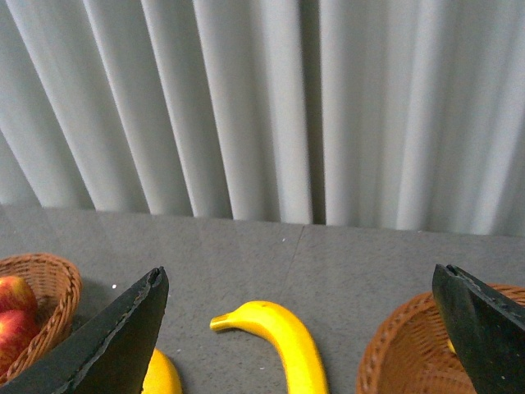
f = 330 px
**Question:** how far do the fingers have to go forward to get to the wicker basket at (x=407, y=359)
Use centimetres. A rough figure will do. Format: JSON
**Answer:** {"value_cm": 11}

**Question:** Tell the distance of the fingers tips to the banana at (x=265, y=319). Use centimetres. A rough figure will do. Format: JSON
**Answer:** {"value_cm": 28}

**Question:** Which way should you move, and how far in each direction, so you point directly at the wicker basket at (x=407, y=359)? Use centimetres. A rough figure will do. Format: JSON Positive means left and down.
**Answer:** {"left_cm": -13, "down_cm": 21}

